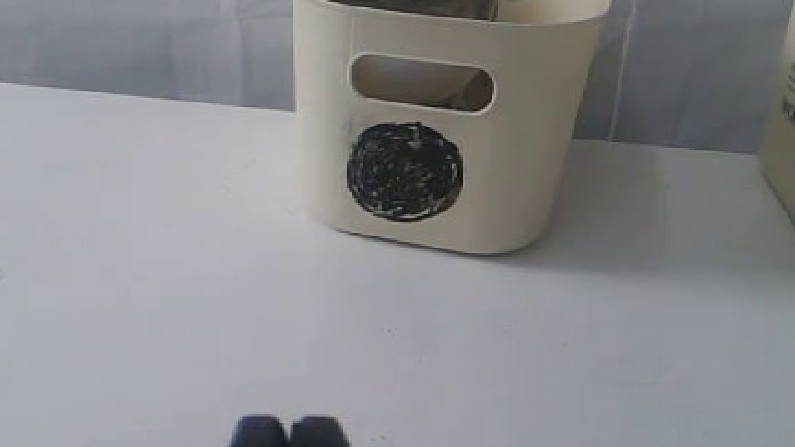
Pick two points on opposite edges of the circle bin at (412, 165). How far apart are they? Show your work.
Physical size ~ 18.0 cm
Edge pixels: (295, 69), (580, 101)
Apparent size = sqrt((580 - 295)**2 + (101 - 69)**2) = 287 px
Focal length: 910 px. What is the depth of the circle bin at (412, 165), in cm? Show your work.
Depth = focal length * physical size / apparent size = 910 * 18.0 / 287 = 57.1 cm
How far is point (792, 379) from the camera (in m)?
0.486
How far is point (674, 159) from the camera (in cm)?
74.0
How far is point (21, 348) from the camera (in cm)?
48.7
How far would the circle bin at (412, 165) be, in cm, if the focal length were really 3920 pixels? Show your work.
Depth = focal length * physical size / apparent size = 3920 * 18.0 / 287 = 245.9 cm
